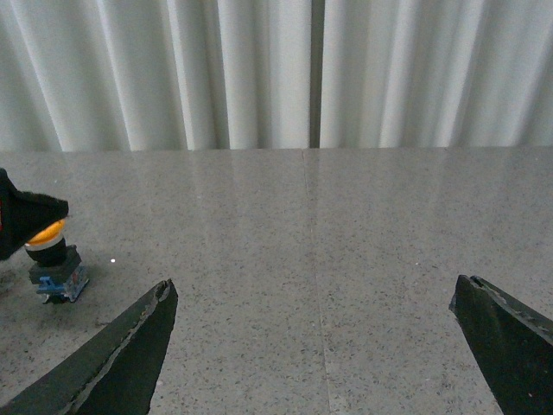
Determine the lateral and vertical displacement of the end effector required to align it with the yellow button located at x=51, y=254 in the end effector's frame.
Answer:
19.9 cm to the left, 10.6 cm down
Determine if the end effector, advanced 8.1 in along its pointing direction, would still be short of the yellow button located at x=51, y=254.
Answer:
no
